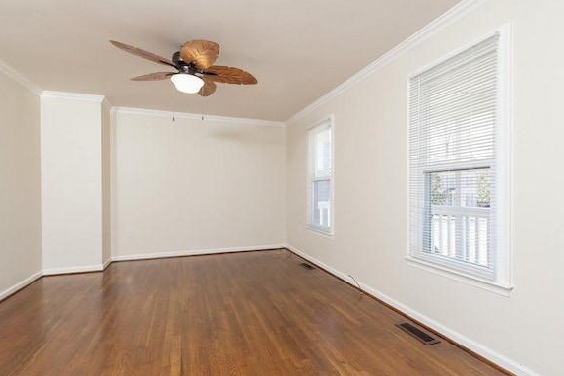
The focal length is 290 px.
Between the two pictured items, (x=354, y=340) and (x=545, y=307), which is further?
(x=354, y=340)

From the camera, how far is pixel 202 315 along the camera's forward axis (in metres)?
2.66

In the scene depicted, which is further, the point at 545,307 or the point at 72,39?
the point at 72,39

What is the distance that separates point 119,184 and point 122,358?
3403 mm

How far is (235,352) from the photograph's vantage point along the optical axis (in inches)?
80.0

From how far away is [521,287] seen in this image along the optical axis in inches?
66.6

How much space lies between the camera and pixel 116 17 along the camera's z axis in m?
2.24

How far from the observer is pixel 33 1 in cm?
209

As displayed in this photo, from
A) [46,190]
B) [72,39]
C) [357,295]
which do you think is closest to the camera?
[72,39]

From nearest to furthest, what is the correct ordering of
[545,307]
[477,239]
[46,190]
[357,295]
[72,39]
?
[545,307], [477,239], [72,39], [357,295], [46,190]

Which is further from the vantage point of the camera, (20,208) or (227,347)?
(20,208)

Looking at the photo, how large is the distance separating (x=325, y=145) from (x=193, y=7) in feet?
9.21

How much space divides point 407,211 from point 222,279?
2.45m

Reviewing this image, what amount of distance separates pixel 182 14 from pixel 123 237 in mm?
3801

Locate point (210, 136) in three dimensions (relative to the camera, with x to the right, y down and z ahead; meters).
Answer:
(-1.28, -0.92, 5.25)

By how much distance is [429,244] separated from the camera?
240cm

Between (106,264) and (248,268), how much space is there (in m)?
2.14

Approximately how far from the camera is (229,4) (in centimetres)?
208

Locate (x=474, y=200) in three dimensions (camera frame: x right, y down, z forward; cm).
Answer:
(138, 9, 203)

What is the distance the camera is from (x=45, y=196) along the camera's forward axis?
3.94 metres

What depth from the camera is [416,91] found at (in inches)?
99.7

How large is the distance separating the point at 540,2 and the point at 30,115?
16.5ft

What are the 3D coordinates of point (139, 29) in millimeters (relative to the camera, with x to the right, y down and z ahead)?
(-1151, -1283, 2400)
